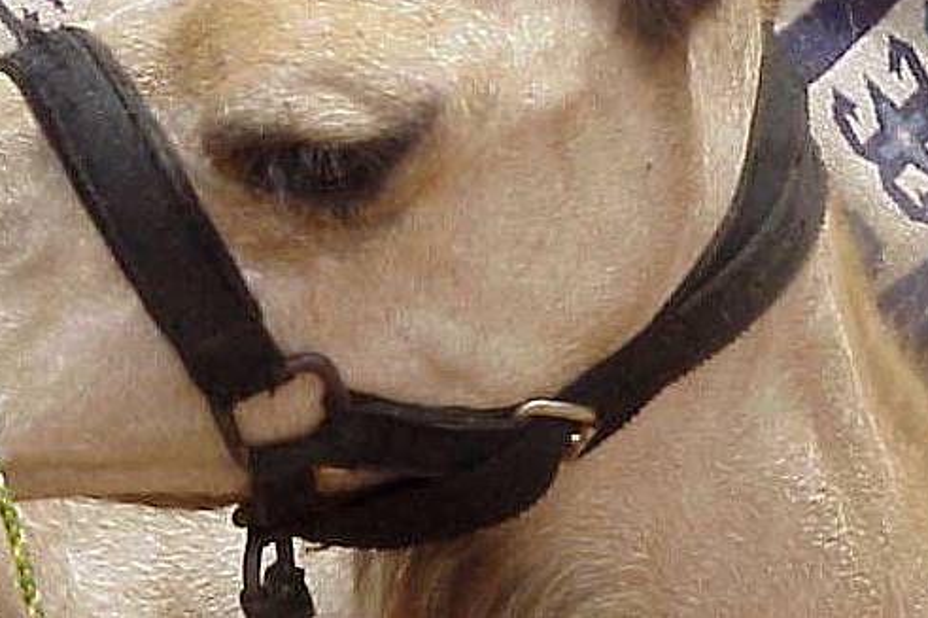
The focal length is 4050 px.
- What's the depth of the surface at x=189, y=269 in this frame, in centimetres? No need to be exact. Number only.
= 164
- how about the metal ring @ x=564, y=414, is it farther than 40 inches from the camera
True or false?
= true
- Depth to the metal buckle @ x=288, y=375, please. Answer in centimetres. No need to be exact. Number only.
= 165
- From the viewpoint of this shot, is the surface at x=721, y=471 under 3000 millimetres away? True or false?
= true
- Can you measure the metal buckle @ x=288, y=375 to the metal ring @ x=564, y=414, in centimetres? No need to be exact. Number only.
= 13
